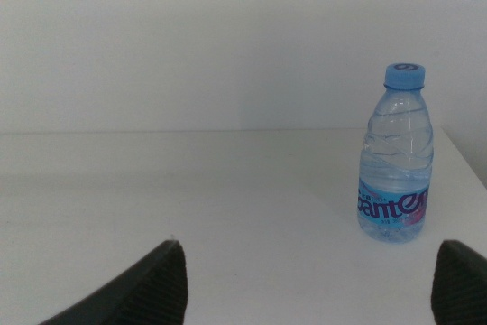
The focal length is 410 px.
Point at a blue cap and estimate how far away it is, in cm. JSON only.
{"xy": [406, 73], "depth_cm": 33.5}
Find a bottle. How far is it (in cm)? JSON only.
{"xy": [395, 165], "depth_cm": 36.4}
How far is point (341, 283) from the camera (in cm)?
35.2
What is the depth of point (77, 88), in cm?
61.6
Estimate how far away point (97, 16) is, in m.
0.565
